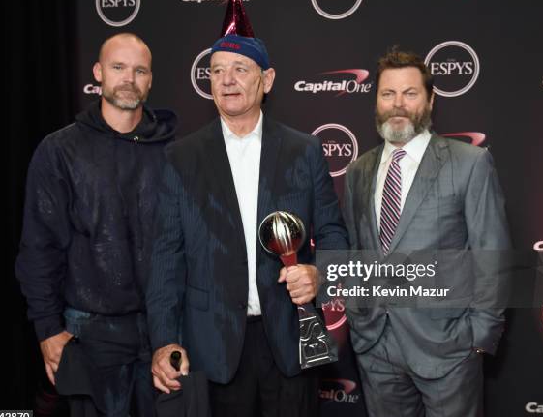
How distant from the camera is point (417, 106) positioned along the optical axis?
2714mm

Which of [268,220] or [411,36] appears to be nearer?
[268,220]

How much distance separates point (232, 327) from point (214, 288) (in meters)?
0.15

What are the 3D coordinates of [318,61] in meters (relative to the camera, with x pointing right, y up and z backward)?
(0.27, 0.84, -3.72)

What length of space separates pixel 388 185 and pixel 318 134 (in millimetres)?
1149

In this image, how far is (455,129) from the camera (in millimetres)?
3566

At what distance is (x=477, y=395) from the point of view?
265cm

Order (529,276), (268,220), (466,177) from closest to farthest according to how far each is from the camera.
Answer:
(268,220), (466,177), (529,276)

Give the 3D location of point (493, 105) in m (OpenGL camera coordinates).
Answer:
(1.19, 0.55, -3.52)

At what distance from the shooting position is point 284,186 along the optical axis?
2293mm

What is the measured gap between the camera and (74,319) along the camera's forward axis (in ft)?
8.97

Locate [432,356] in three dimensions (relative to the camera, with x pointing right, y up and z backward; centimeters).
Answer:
(63, -58, -258)

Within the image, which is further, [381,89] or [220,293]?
[381,89]

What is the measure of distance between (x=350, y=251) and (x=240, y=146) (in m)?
0.58

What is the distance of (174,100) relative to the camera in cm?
395

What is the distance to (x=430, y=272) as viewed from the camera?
2.57 meters

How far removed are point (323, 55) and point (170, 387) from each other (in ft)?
7.37

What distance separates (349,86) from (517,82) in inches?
34.9

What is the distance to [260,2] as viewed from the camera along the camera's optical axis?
3.75 metres

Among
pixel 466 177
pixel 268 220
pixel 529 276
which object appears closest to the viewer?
pixel 268 220

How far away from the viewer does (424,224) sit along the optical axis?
101 inches

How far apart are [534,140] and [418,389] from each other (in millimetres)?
1573

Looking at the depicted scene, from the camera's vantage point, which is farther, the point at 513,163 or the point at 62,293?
the point at 513,163
